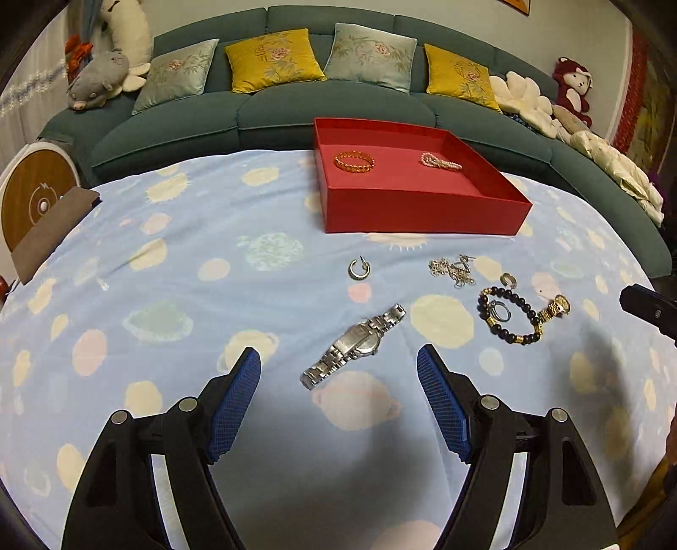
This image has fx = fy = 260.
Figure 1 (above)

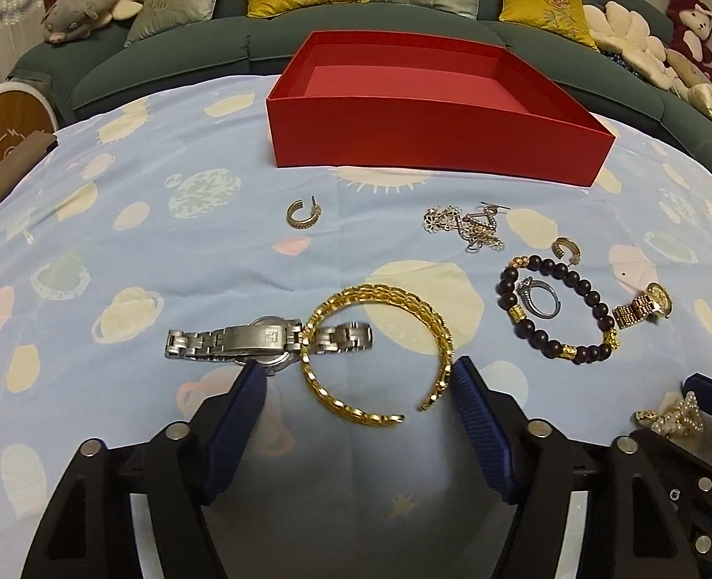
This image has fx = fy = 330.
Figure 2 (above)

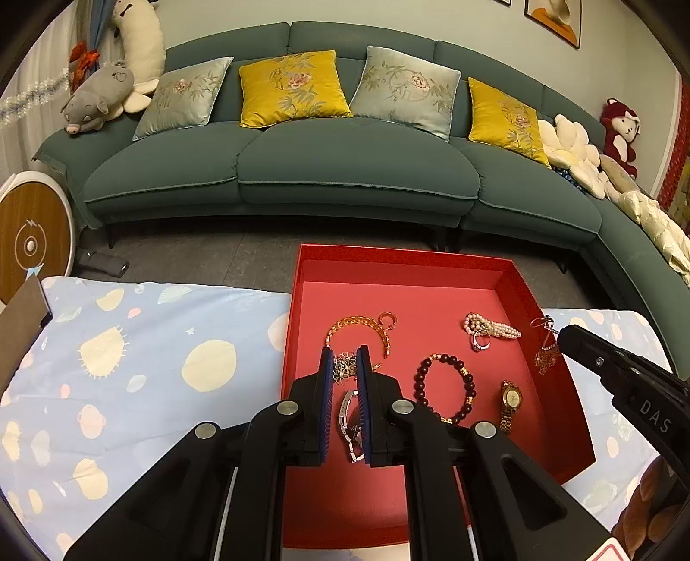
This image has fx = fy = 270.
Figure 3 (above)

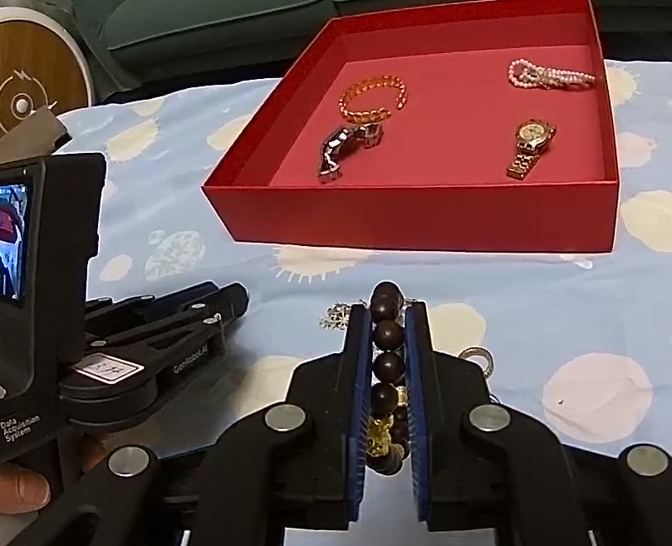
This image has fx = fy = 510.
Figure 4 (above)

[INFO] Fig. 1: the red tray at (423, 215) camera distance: 23.8 cm
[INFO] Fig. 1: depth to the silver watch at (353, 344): 17.2 cm
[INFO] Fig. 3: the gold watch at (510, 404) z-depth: 18.6 cm
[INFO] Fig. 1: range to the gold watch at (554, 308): 19.5 cm
